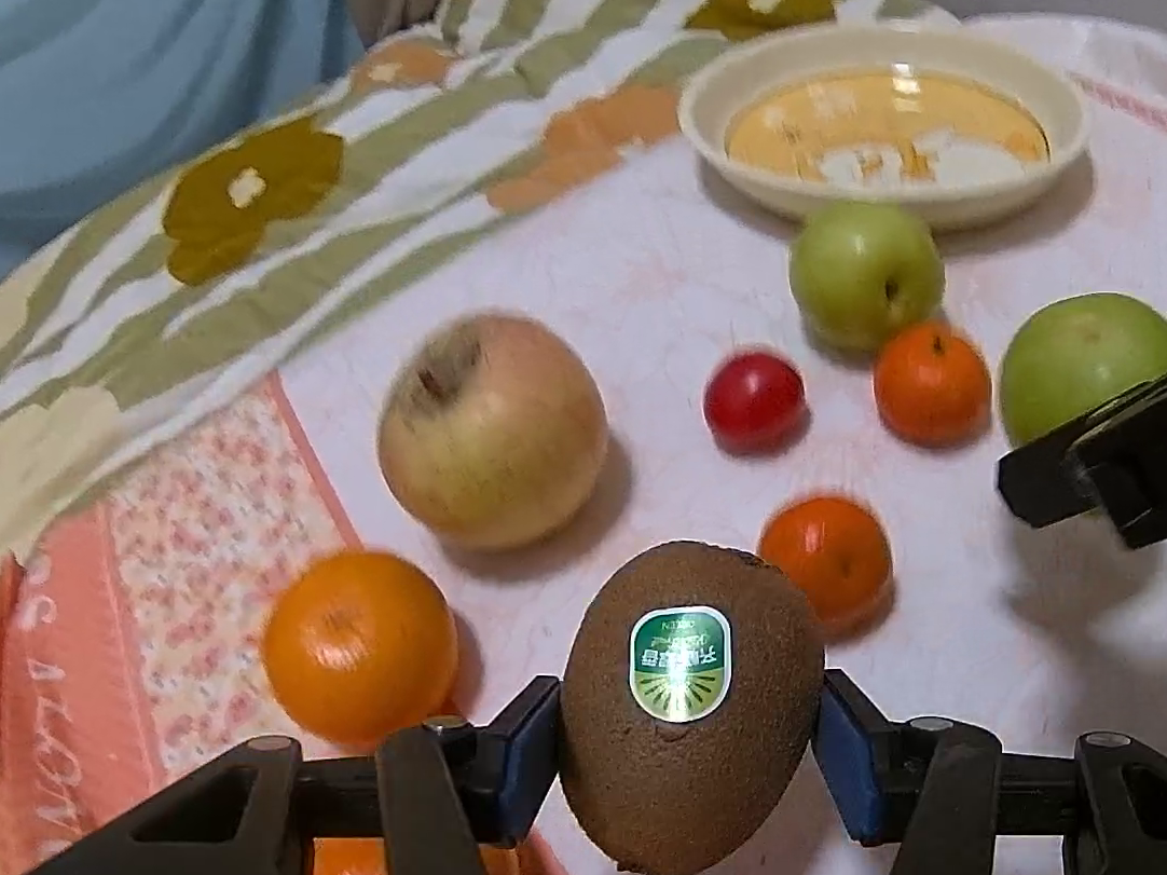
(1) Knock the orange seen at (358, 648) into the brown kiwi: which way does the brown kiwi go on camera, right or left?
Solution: right
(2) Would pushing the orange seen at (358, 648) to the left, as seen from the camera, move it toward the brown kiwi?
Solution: no
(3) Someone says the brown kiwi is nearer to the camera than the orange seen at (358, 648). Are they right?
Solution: yes
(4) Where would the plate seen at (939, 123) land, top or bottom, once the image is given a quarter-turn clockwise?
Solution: bottom
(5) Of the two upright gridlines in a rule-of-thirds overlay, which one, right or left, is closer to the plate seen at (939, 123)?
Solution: right
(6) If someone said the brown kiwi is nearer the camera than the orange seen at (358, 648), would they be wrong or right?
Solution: right
